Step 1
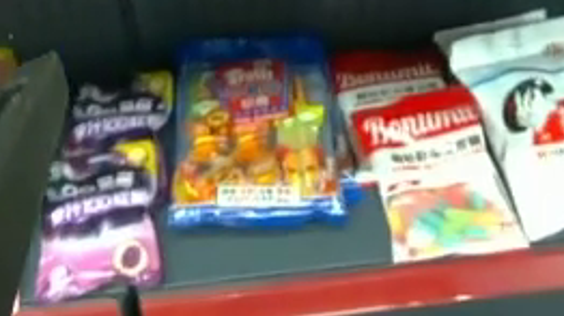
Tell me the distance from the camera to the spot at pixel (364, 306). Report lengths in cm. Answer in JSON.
{"answer_cm": 65.2}
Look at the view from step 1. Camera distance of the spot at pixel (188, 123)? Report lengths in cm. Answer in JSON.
{"answer_cm": 69.1}
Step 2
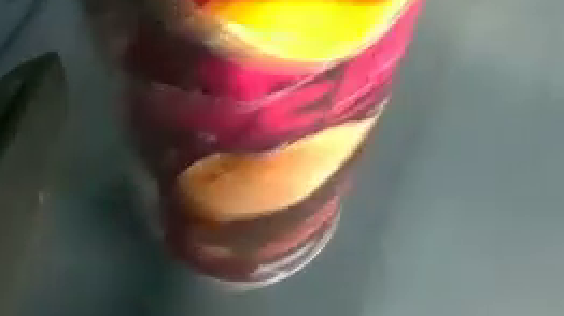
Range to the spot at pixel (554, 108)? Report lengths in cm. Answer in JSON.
{"answer_cm": 26.1}
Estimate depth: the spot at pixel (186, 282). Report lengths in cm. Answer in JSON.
{"answer_cm": 22.8}
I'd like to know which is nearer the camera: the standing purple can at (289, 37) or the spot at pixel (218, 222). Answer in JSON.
{"answer": "standing purple can at (289, 37)"}
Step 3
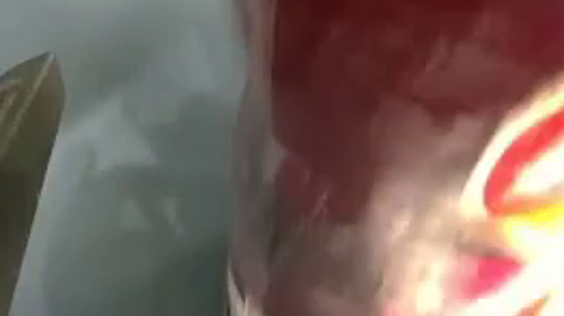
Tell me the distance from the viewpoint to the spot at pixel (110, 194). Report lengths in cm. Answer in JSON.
{"answer_cm": 21.7}
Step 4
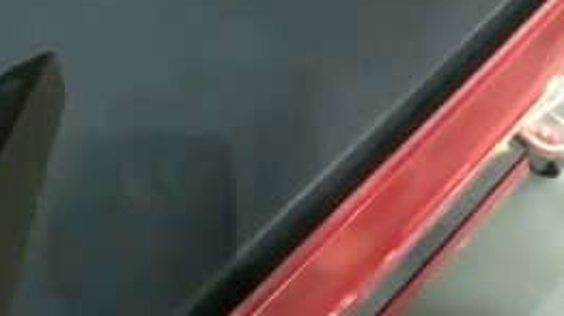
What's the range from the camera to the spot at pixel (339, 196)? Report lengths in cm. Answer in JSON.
{"answer_cm": 22.1}
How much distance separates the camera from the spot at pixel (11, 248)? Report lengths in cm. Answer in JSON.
{"answer_cm": 10.2}
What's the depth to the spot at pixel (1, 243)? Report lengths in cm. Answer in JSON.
{"answer_cm": 9.7}
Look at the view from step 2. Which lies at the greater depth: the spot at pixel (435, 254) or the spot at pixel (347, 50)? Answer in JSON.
{"answer": "spot at pixel (435, 254)"}
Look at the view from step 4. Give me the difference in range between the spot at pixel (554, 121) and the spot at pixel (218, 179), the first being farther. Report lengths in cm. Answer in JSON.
{"answer_cm": 94.2}
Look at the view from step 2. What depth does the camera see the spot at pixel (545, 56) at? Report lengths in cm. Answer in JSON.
{"answer_cm": 27.1}
